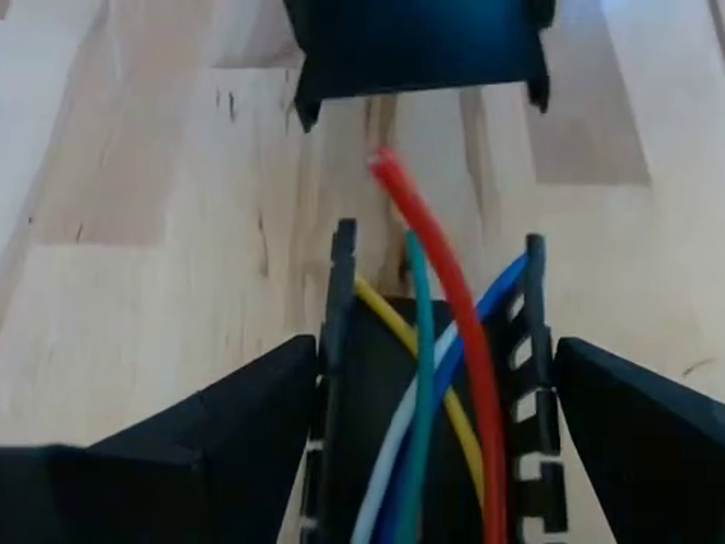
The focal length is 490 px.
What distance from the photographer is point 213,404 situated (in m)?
0.073

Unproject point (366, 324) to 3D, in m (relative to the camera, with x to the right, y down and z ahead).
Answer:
(0.001, 0.015, 0.139)

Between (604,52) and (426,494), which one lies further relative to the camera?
(604,52)

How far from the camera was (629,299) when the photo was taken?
0.143m

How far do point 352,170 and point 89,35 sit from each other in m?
0.132

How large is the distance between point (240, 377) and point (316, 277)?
0.071 m

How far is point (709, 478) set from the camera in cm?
5.9

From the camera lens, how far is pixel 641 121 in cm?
17.5

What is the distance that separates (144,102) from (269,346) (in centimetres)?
11.4

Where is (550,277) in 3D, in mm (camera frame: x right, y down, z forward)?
(58, 2, 148)

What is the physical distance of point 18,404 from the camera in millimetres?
140

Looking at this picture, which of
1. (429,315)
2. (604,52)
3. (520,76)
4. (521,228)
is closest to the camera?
(520,76)

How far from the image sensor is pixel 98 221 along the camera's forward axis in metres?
0.167

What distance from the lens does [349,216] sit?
6.40 inches

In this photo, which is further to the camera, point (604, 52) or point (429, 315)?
point (604, 52)

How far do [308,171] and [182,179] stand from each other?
44 millimetres

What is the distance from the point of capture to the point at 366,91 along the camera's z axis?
0.095 metres

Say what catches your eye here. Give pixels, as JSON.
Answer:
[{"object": "cables", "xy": [428, 395]}]
